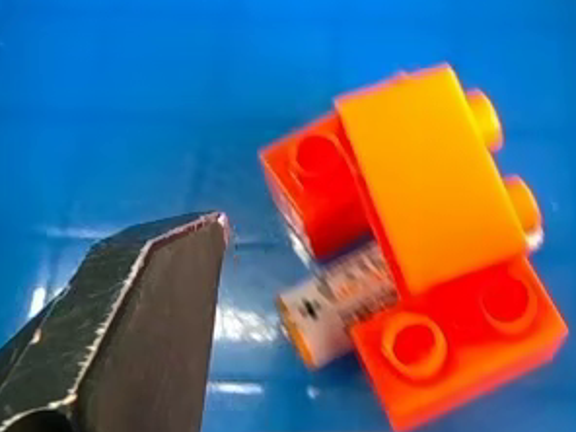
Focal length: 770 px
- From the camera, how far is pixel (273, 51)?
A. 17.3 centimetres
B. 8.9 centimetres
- A
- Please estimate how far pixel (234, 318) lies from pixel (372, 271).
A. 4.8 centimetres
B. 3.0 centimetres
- B
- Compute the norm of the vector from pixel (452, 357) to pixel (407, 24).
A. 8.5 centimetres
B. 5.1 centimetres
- A
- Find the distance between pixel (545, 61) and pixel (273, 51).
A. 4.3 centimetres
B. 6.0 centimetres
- B
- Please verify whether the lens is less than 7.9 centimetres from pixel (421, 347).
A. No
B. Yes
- A
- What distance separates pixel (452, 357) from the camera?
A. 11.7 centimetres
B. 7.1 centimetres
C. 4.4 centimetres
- A
